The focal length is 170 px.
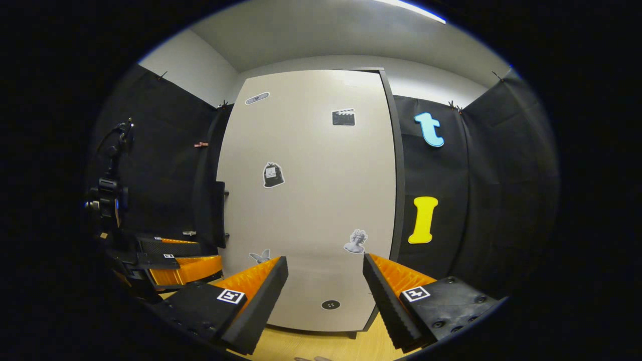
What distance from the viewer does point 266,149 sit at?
1.023 ft

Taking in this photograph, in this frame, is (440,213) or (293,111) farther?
(440,213)

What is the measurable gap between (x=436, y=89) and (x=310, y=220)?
1433mm

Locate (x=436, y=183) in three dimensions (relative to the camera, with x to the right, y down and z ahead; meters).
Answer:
(0.626, -0.005, 0.729)

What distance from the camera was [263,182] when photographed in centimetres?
30.4

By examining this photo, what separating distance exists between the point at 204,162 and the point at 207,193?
0.250 m

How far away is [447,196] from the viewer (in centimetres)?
70.3

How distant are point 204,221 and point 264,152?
85.4cm

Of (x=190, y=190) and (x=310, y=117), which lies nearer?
(x=310, y=117)

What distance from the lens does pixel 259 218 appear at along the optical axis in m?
0.297

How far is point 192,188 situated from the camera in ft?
2.650

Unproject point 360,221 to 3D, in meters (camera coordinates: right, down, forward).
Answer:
(0.066, 0.073, 0.264)

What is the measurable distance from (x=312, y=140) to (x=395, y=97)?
96.3 cm

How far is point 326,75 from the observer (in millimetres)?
321

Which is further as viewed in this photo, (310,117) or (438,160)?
(438,160)

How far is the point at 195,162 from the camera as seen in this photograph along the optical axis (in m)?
0.835

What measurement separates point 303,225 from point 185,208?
965 mm

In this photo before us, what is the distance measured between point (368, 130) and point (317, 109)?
0.119m

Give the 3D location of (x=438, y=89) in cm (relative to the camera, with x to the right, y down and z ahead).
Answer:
(94.2, -86.8, 82.4)

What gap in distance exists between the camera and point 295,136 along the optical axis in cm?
30.5

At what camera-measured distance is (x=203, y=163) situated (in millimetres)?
869
